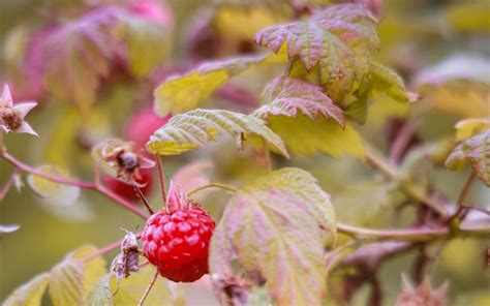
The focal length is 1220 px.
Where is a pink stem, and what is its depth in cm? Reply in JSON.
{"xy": [161, 177], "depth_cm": 31.3}
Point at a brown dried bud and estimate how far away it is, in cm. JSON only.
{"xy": [122, 159], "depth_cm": 31.1}
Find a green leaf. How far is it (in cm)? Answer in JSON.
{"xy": [208, 130], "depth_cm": 30.6}
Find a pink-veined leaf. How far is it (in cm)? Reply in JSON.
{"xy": [98, 51], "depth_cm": 47.2}
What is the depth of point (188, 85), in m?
0.362
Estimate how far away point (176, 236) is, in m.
0.306
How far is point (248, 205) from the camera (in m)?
0.303
